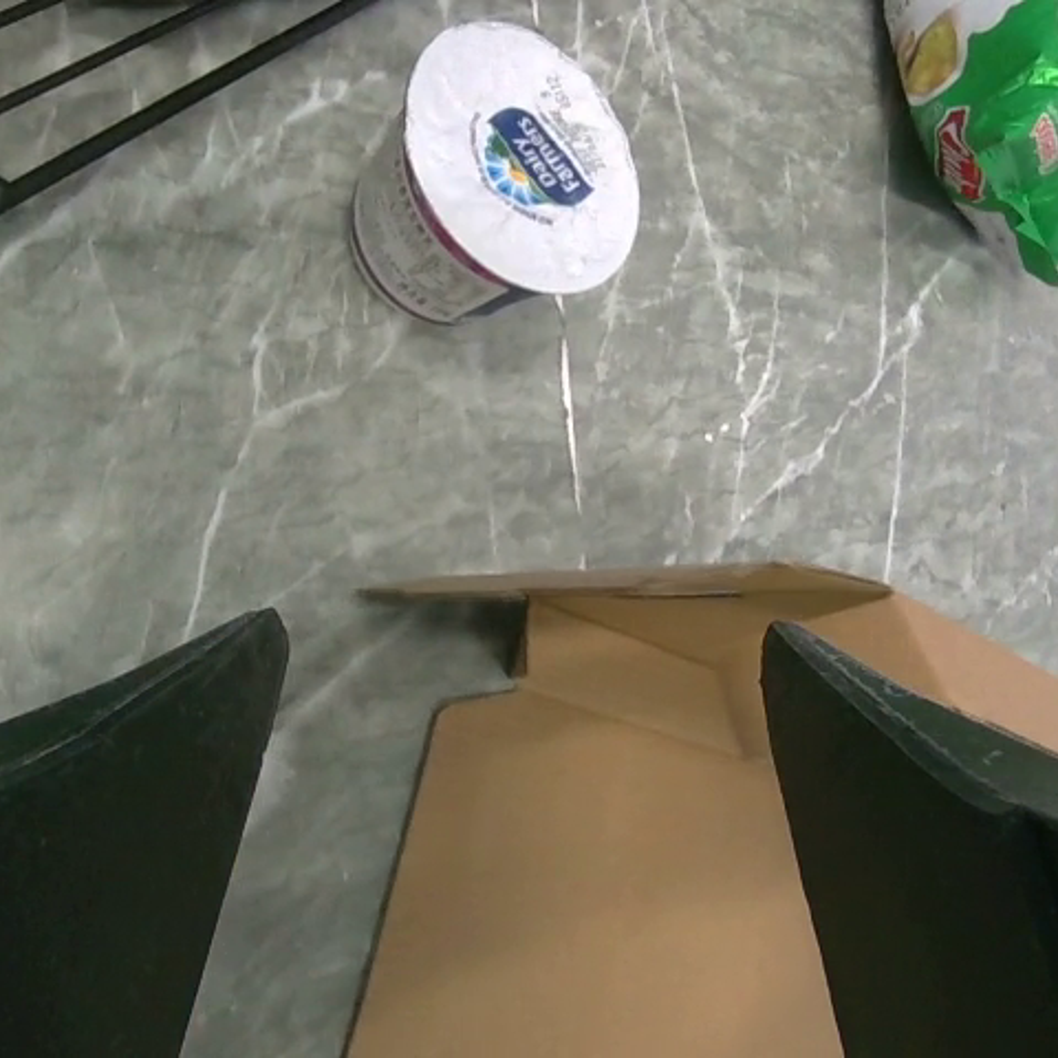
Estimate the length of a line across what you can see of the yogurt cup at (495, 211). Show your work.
Physical size ≈ 8.1 cm
Edge pixels: (440, 323), (572, 59)
Size in pixels = √((572 − 440)² + (323 − 59)²) = 295 px
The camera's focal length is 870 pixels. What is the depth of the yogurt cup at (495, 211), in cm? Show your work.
Depth = focal length × physical size / size in pixels = 870 × 8.1 / 295 = 23.9 cm
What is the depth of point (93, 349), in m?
0.22
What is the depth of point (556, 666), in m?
0.28
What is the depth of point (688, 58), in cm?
36.5
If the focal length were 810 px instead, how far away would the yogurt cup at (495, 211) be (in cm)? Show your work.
Depth = focal length × physical size / size in pixels = 810 × 8.1 / 295 = 22.2 cm
